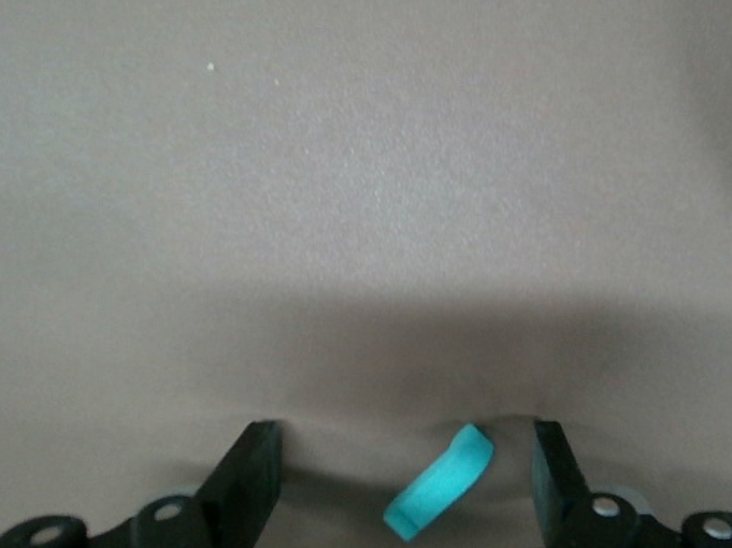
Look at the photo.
Whats the length of the teal short bar at <440, 478>
Give it in m. Answer: 0.033
open gripper how much for the teal short bar at <440, 478> (m)? Answer: 0.011
Depth of the teal short bar at <440, 478> from the viewer (m)? Answer: 0.141
